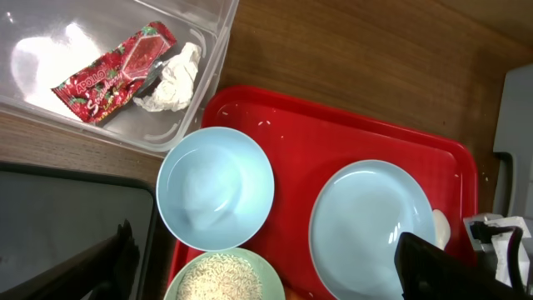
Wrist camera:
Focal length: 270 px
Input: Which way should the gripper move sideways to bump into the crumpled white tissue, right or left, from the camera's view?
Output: left
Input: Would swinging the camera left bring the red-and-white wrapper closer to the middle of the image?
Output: yes
